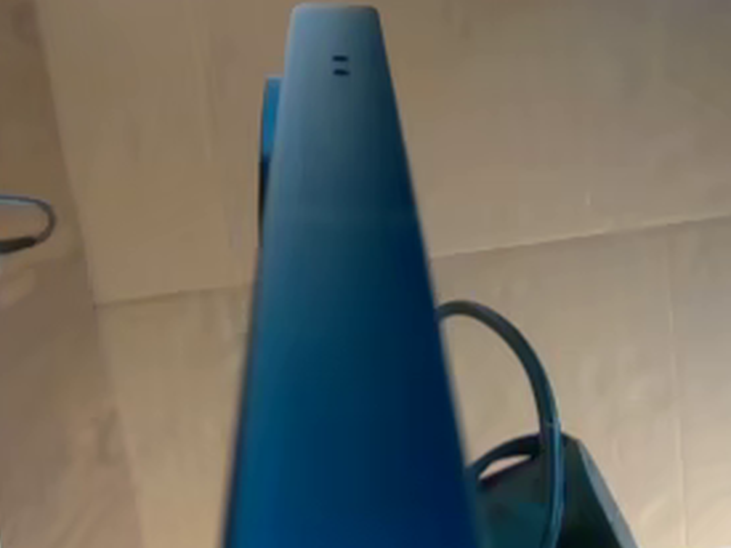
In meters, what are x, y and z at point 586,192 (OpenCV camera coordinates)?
(0.234, -0.086, 0.945)

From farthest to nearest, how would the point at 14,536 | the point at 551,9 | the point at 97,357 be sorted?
1. the point at 97,357
2. the point at 551,9
3. the point at 14,536

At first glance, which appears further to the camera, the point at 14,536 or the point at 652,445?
the point at 652,445

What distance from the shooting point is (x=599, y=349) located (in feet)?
3.23

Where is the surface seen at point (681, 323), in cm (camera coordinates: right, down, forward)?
(34.9, 5.5, 97.7)

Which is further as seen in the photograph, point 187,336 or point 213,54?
point 187,336

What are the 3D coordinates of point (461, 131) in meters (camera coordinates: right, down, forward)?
(0.100, -0.151, 0.933)

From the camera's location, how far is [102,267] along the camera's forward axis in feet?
3.23

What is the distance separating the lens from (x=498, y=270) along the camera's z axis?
965mm

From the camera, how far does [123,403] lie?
102.1 cm

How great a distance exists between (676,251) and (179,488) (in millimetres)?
639

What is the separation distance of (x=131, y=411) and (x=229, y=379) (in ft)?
0.43

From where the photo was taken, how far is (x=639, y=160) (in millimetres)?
937

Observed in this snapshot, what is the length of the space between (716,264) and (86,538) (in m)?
0.73

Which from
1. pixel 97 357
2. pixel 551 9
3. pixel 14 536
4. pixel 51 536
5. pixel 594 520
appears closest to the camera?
pixel 594 520

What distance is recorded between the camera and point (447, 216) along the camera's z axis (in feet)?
3.13

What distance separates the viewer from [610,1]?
899 mm

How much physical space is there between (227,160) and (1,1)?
0.28 m

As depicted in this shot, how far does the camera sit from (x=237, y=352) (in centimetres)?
99.7

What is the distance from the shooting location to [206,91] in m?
0.93

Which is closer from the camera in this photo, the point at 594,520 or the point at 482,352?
the point at 594,520

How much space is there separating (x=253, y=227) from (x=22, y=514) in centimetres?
40.0

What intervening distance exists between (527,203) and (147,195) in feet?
1.38
